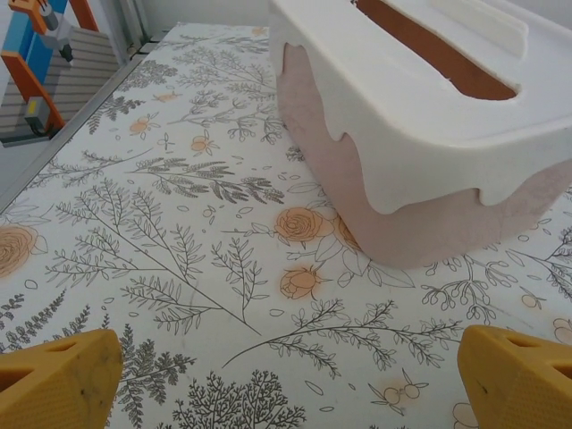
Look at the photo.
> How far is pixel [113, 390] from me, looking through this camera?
Pixel [113, 390] appears at a camera distance of 92 mm.
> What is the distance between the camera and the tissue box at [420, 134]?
The range from the camera to the tissue box at [420, 134] is 124 mm.
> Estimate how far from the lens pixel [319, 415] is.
The camera sees pixel [319, 415] at a depth of 146 mm.
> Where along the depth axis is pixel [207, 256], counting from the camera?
Seen from the camera, pixel [207, 256] lies at a depth of 199 mm.
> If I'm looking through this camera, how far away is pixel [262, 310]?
In this image, the depth of pixel [262, 310] is roughly 177 mm.
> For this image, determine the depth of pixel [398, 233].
The z-distance from the camera to pixel [398, 233] is 164 mm.
